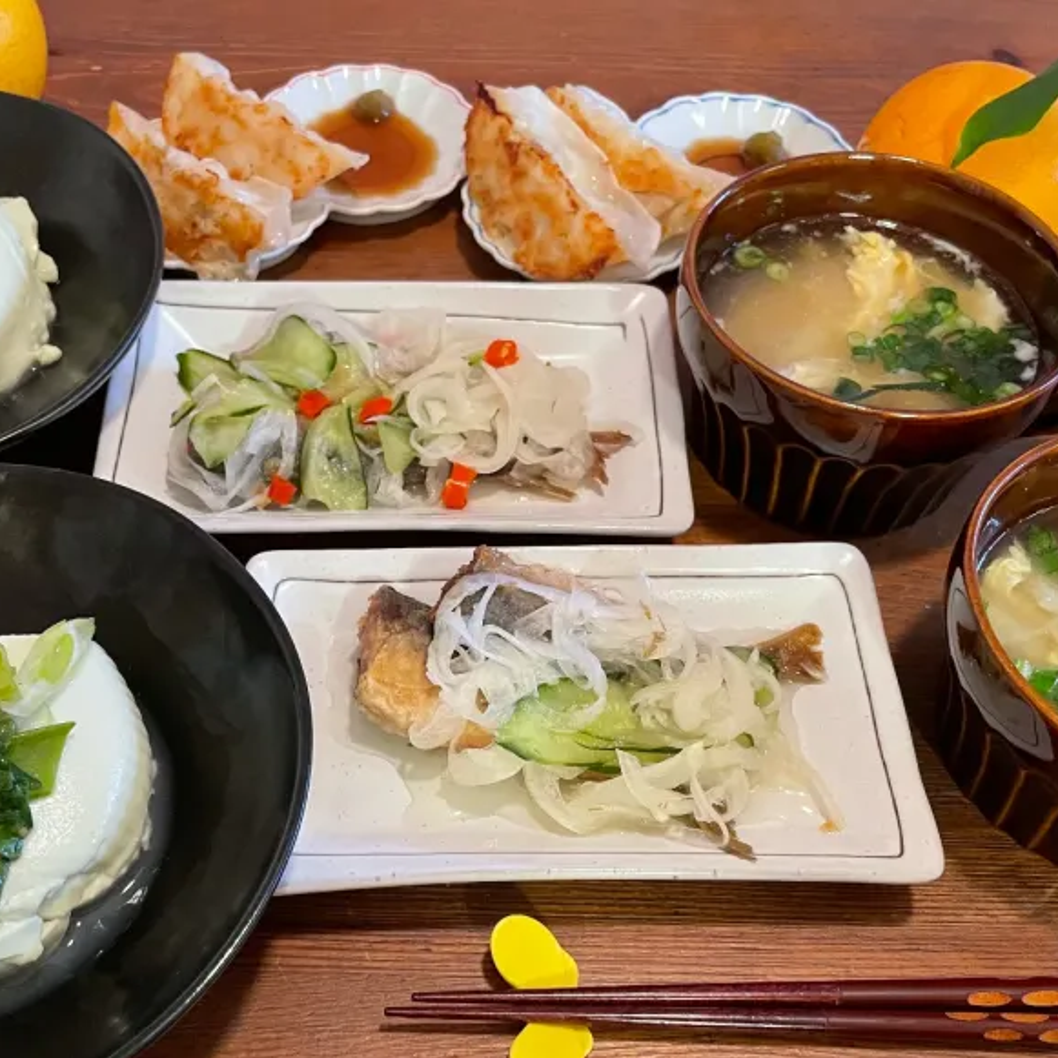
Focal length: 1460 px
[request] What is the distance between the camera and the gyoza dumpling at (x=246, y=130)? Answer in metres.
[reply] Estimated at 0.469 metres.
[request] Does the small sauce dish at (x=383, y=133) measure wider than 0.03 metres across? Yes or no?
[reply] yes
